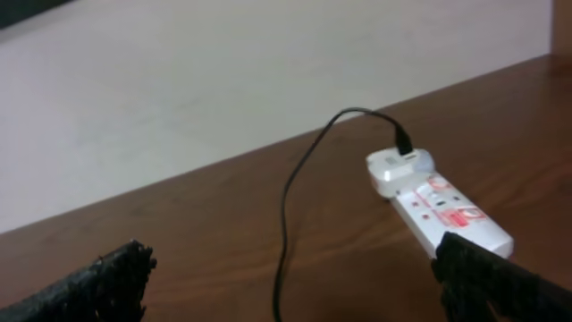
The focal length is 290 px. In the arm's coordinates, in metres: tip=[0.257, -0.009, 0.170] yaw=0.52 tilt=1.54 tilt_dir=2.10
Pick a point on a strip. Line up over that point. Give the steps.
Strip: pixel (451, 214)
Spot straight below the gripper: below the picture
Offset right in the picture ≈ 0.125 m
Offset up in the picture ≈ 0.164 m
Picture right, in the arm's axes = (cos(yaw), sin(yaw)) = (cos(0.52), sin(0.52)) = (0.868, 0.497)
Picture up, in the arm's axes = (-sin(yaw), cos(yaw)) = (-0.497, 0.868)
Move = offset right × picture right + offset up × picture up = 0.125 × (0.868, 0.497) + 0.164 × (-0.497, 0.868) = (0.027, 0.204) m
New position = tip + move = (0.257, -0.009) + (0.027, 0.204) = (0.284, 0.195) m
Length of the move = √(0.027² + 0.204²) = 0.206 m
Lined up to begin with (within 0.02 m)? 0.206 ≥ 0.02, so no
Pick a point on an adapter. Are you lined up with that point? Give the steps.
Adapter: pixel (399, 169)
Spot straight below the gripper: below the picture
Offset right in the picture ≈ 0.096 m
Offset up in the picture ≈ 0.218 m
Picture right, in the arm's axes = (cos(yaw), sin(yaw)) = (cos(0.52), sin(0.52)) = (0.868, 0.497)
Picture up, in the arm's axes = (-sin(yaw), cos(yaw)) = (-0.497, 0.868)
Move = offset right × picture right + offset up × picture up = 0.096 × (0.868, 0.497) + 0.218 × (-0.497, 0.868) = (-0.025, 0.237) m
New position = tip + move = (0.257, -0.009) + (-0.025, 0.237) = (0.232, 0.228) m
Length of the move = √((-0.025)² + 0.237²) = 0.238 m
Lined up (within 0.02 m)? 0.238 ≥ 0.02, so no
